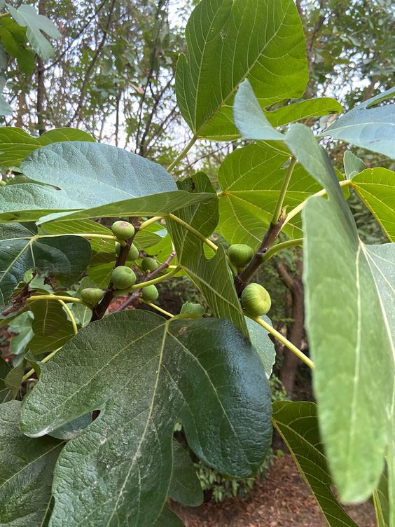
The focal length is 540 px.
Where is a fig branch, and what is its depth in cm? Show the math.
Position in the image: (120, 263)
Edges: (99, 319), (129, 223)
Size in pixels = sqrt((129 - 99)^2 + (319 - 223)^2) = 101 px
Physical size ≈ 10.7 cm
Distance = focal length * physical size / size in pixels = 540 * 10.7 / 101 = 57.2 cm
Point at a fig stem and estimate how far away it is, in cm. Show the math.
Position in the image: (283, 191)
Edges: (273, 224), (293, 157)
Size in pixels = sqrt((293 - 273)^2 + (224 - 157)^2) = 70 px
Physical size ≈ 6.3 cm
Distance = focal length * physical size / size in pixels = 540 * 6.3 / 70 = 48.6 cm
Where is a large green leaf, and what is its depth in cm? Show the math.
Position in the image: (148, 413)
Edges: (55, 469), (257, 356)
Size in pixels = sqrt((257 - 55)^2 + (469 - 356)^2) = 231 px
Physical size ≈ 18.6 cm
Distance = focal length * physical size / size in pixels = 540 * 18.6 / 231 = 43.5 cm
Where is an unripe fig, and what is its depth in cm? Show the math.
Position in the image: (255, 300)
Edges: (248, 284), (262, 314)
Size in pixels = sqrt((262 - 248)^2 + (314 - 284)^2) = 33 px
Physical size ≈ 2.9 cm
Distance = focal length * physical size / size in pixels = 540 * 2.9 / 33 = 47.5 cm
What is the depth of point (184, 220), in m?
0.50
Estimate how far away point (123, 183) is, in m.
0.49
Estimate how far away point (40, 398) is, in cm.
45.6
